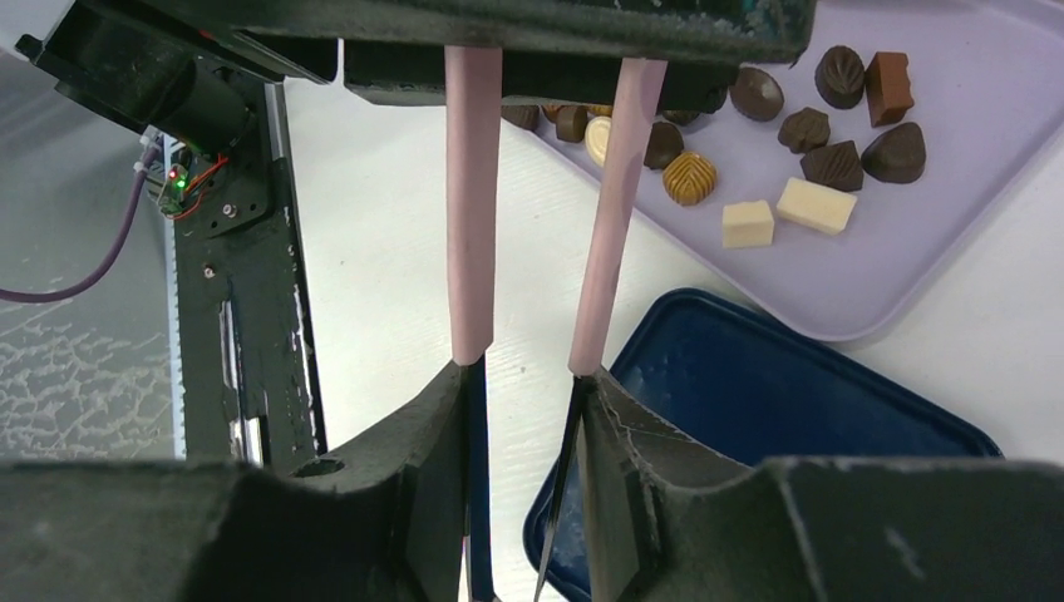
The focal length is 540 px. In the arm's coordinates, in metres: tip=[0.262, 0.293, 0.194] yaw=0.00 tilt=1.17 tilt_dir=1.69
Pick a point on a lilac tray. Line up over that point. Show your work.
Lilac tray: at (966, 190)
Where the gripper would land: (523, 363)
Gap right in the picture ≈ 0.194 m
Gap up in the picture ≈ 0.109 m
Picture right, in the arm's axes = (cos(yaw), sin(yaw)) = (cos(0.00), sin(0.00)) = (1.000, 0.000)
Picture up, in the arm's axes = (-sin(yaw), cos(yaw)) = (0.000, 1.000)
Move = gap right × picture right + gap up × picture up = 0.194 × (1.000, 0.000) + 0.109 × (0.000, 1.000) = (0.194, 0.109) m
Target = tip + move = (0.262, 0.293) + (0.194, 0.109) = (0.456, 0.402) m
Distance to move = √(0.194² + 0.109²) = 0.223 m
Lined up to begin with (within 0.02 m)? 0.223 ≥ 0.02, so no
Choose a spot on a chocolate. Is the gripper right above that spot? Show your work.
Chocolate: at (803, 132)
Where the gripper would land: (523, 363)
Gap right in the picture ≈ 0.117 m
Gap up in the picture ≈ 0.150 m
Picture right, in the arm's axes = (cos(yaw), sin(yaw)) = (cos(0.00), sin(0.00)) = (1.000, 0.000)
Picture up, in the arm's axes = (-sin(yaw), cos(yaw)) = (0.000, 1.000)
Move = gap right × picture right + gap up × picture up = 0.117 × (1.000, 0.000) + 0.150 × (0.000, 1.000) = (0.117, 0.150) m
Target = tip + move = (0.262, 0.293) + (0.117, 0.150) = (0.379, 0.443) m
Distance to move = √(0.117² + 0.150²) = 0.190 m
Lined up (within 0.02 m)? 0.190 ≥ 0.02, so no
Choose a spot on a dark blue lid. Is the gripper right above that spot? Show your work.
Dark blue lid: at (817, 400)
Where the gripper would land: (523, 363)
Gap right in the picture ≈ 0.108 m
Gap up in the picture ≈ 0.001 m
Picture right, in the arm's axes = (cos(yaw), sin(yaw)) = (cos(0.00), sin(0.00)) = (1.000, 0.000)
Picture up, in the arm's axes = (-sin(yaw), cos(yaw)) = (0.000, 1.000)
Move = gap right × picture right + gap up × picture up = 0.108 × (1.000, 0.000) + 0.001 × (0.000, 1.000) = (0.108, 0.001) m
Target = tip + move = (0.262, 0.293) + (0.108, 0.001) = (0.370, 0.294) m
Distance to move = √(0.108² + 0.001²) = 0.108 m
Lined up (within 0.02 m)? 0.108 ≥ 0.02, so no
